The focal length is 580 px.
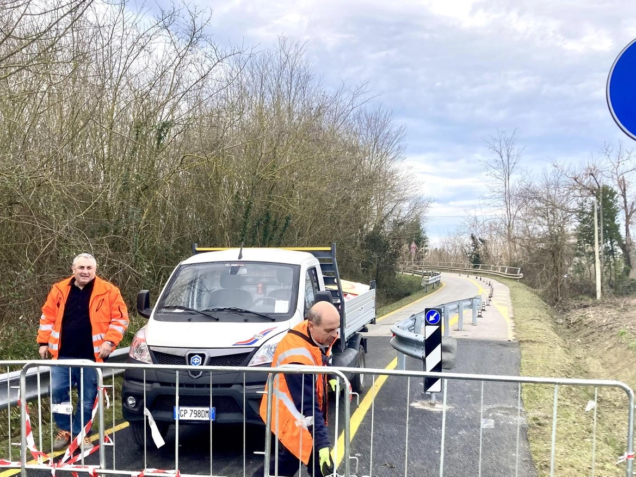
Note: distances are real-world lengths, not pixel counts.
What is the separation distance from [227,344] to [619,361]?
12.0 m

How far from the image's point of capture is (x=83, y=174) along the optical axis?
1091cm

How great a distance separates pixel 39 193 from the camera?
8.97 metres

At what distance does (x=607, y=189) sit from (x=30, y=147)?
130ft

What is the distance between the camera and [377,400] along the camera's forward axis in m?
7.82

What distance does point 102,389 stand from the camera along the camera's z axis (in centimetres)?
457

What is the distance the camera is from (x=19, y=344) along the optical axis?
8.26 meters

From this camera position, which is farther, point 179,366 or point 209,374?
point 209,374

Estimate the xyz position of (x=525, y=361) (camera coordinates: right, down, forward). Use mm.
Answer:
(3989, 2362, 11178)

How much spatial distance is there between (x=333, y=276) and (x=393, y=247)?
2610 cm

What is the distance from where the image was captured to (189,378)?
17.0 ft

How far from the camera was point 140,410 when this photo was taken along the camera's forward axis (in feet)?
17.4

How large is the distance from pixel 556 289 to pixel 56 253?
35.9m

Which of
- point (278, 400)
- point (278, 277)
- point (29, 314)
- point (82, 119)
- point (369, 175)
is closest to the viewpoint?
point (278, 400)

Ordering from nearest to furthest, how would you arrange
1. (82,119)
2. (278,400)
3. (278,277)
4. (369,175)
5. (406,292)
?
(278,400)
(278,277)
(82,119)
(369,175)
(406,292)

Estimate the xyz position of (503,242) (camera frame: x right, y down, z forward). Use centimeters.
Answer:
(2058, 48, 6456)

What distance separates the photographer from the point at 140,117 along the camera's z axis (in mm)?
11888

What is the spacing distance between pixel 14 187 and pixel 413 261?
45296 millimetres

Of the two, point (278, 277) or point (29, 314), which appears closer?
point (278, 277)

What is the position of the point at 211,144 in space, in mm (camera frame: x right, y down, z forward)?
(-2663, -2360, 14425)

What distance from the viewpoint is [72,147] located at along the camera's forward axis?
10.8 metres

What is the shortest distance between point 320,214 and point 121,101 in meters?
11.2
